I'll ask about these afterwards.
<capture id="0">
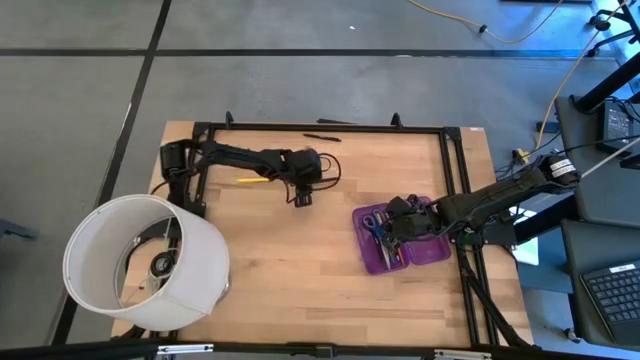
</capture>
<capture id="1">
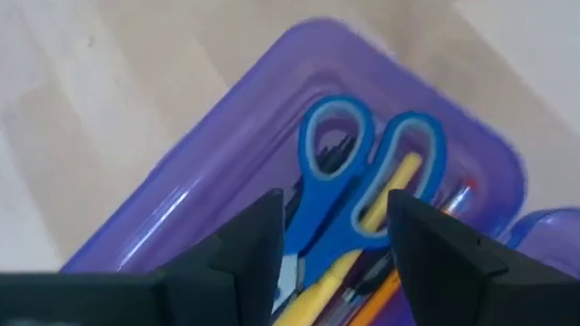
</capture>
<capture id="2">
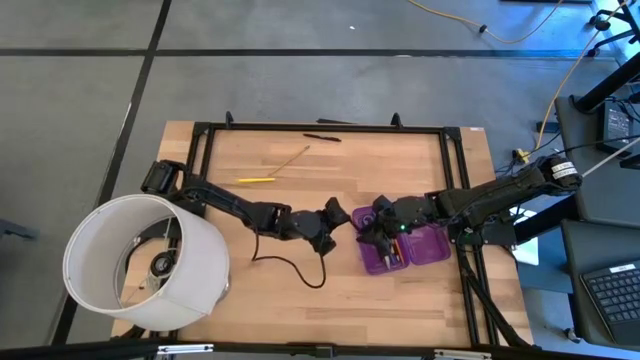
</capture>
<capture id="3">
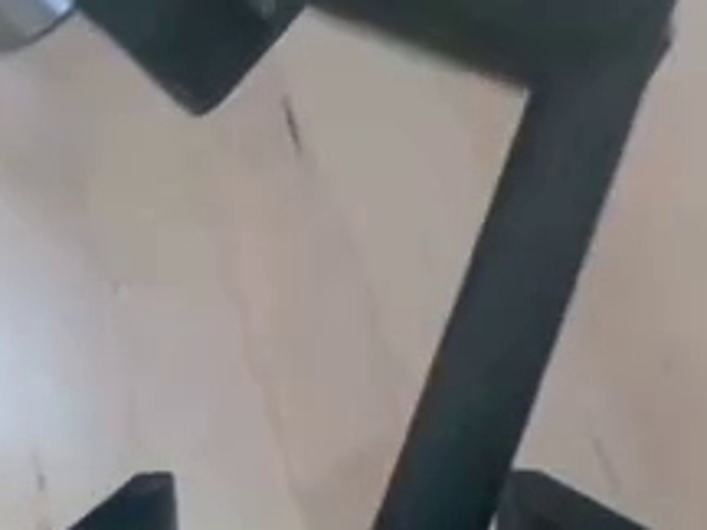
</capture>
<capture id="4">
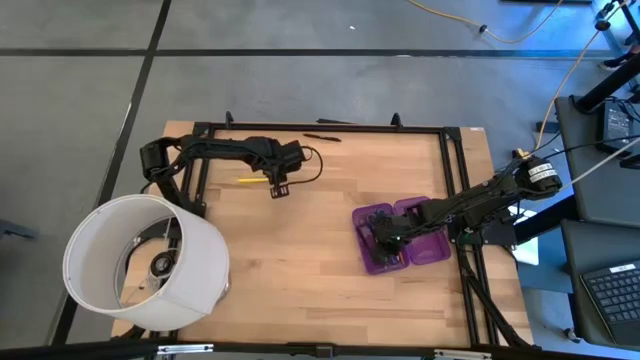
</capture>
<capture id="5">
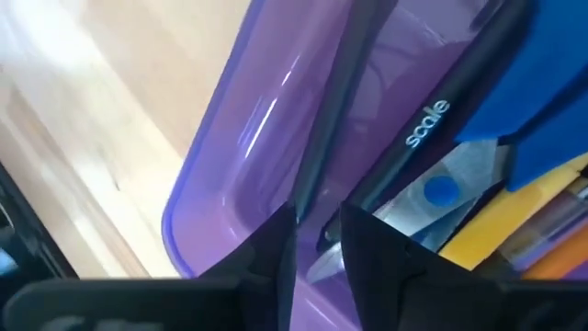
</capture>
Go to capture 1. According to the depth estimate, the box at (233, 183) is 0.201 meters from the camera.
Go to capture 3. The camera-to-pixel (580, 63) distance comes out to 0.101 meters.
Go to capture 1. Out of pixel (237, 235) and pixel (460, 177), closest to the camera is pixel (237, 235).
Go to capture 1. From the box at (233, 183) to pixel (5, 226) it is 0.146 meters.
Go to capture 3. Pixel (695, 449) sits 0.251 meters from the camera.
